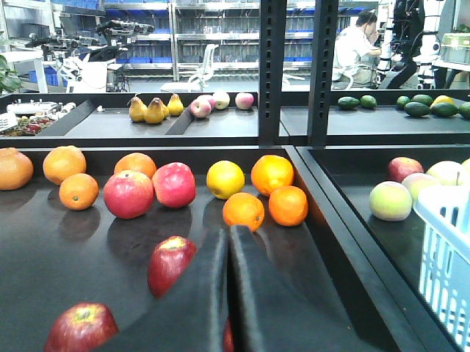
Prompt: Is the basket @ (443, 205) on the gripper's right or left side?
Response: Right!

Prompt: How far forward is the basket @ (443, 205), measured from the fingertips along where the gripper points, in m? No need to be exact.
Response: 0.31 metres forward.

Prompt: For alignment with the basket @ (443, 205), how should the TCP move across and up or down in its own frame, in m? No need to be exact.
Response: 0.28 metres right, then 0.15 metres down.

